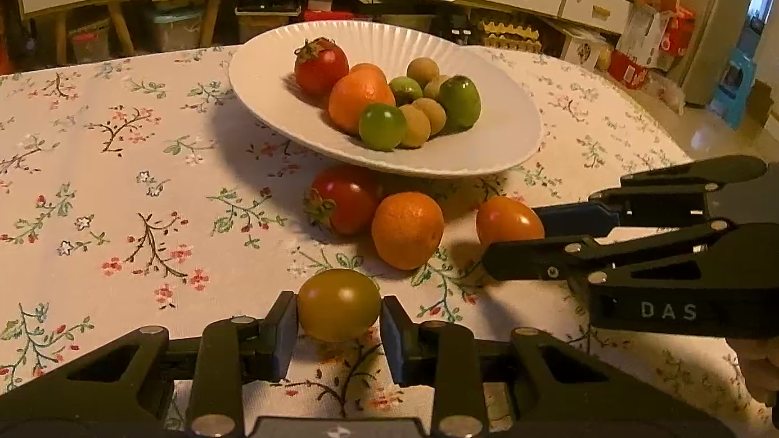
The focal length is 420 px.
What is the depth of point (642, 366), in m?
0.161
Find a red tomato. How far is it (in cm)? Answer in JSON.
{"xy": [321, 66], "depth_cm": 25.7}
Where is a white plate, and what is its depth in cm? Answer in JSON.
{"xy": [496, 143], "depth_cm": 24.4}
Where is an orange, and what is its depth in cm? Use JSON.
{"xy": [407, 230], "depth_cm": 18.5}
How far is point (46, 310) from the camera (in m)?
0.154
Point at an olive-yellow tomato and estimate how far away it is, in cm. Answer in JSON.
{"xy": [339, 305], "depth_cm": 14.3}
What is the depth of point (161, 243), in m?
0.193
